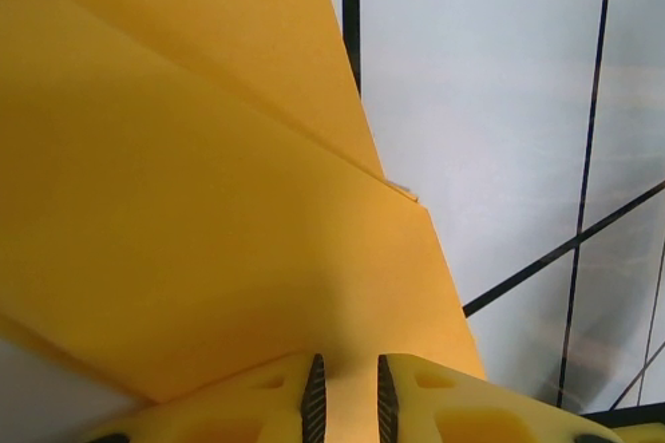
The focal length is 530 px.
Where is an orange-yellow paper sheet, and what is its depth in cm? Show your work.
Position in the image: (118, 201)
Opposite edges: (86, 363), (228, 87)
Apparent span = √((228 − 86)² + (363 − 87)²) = 310 px
Physical span ≈ 3.9 cm
Depth = focal length × physical span ÷ apparent span = 530 × 3.9 ÷ 310 = 6.7 cm
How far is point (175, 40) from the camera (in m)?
0.07
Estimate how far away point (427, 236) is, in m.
0.11
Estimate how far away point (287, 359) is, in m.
0.09
